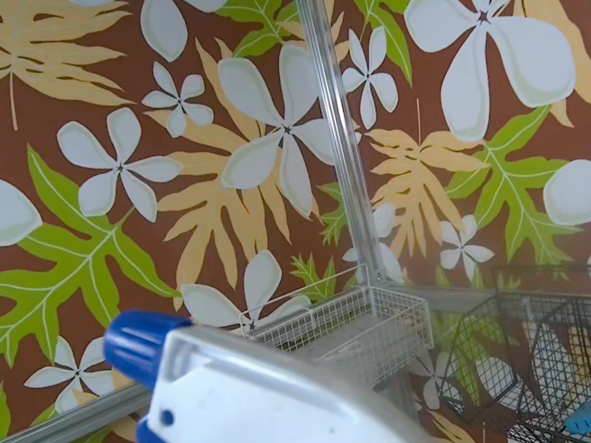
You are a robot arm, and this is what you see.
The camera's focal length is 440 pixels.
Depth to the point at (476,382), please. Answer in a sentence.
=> The distance from the camera to the point at (476,382) is 26.0 in.
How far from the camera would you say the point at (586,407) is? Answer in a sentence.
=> From the viewpoint of this photo, the point at (586,407) is 16.9 in away.
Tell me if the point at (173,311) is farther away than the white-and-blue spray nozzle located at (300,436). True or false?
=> True
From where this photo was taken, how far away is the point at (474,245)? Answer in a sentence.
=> Looking through the camera, the point at (474,245) is about 24.3 in away.
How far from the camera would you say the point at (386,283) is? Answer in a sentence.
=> The depth at the point at (386,283) is 31.4 in.
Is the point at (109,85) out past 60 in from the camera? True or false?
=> False
